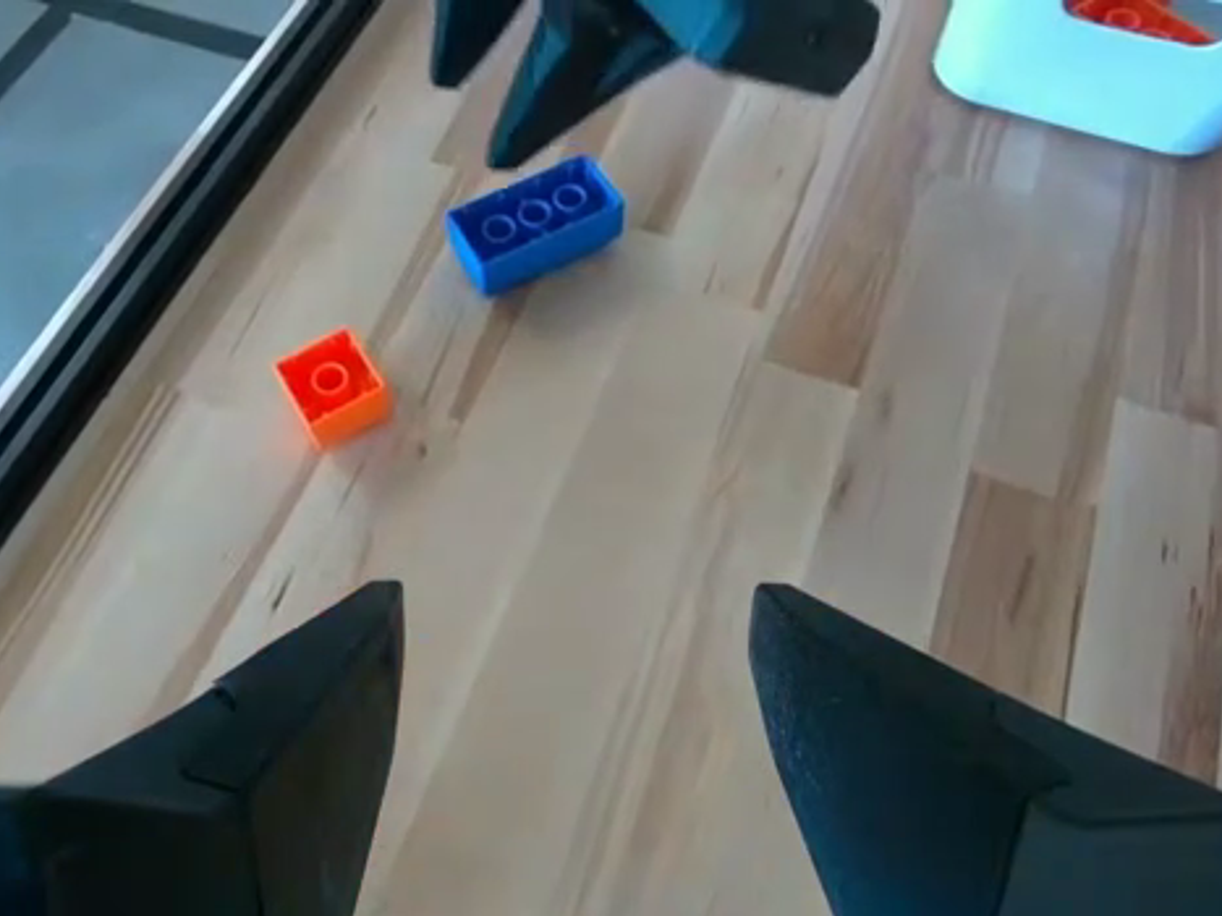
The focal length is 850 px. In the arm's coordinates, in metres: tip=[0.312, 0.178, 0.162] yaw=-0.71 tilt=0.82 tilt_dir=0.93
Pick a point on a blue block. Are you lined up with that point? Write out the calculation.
Blue block: pixel (540, 223)
Going straight down, the gripper lands at: (592, 793)
Gap right in the image: about -0.012 m
Gap up in the image: about 0.209 m
Image right, in the arm's axes = (cos(yaw), sin(yaw)) = (cos(-0.71), sin(-0.71)) = (0.758, -0.652)
Image up, in the arm's axes = (-sin(yaw), cos(yaw)) = (0.652, 0.758)
Move = gap right * image right + gap up * image up = -0.012 * (0.758, -0.652) + 0.209 * (0.652, 0.758) = (0.127, 0.166) m
New position = tip + move = (0.312, 0.178) + (0.127, 0.166) = (0.439, 0.344) m
Length of the move = sqrt(0.127^2 + 0.166^2) = 0.209 m
Lined up (within 0.02 m)? 0.209 >= 0.02, so no
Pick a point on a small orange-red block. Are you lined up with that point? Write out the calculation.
Small orange-red block: pixel (336, 388)
Going straight down, the gripper lands at: (592, 793)
Gap right in the image: about -0.090 m
Gap up in the image: about 0.142 m
Image right, in the arm's axes = (cos(yaw), sin(yaw)) = (cos(-0.71), sin(-0.71)) = (0.758, -0.652)
Image up, in the arm's axes = (-sin(yaw), cos(yaw)) = (0.652, 0.758)
Move = gap right * image right + gap up * image up = -0.090 * (0.758, -0.652) + 0.142 * (0.652, 0.758) = (0.024, 0.166) m
New position = tip + move = (0.312, 0.178) + (0.024, 0.166) = (0.336, 0.344) m
Length of the move = sqrt(0.024^2 + 0.166^2) = 0.168 m
Lined up (within 0.02 m)? 0.168 >= 0.02, so no
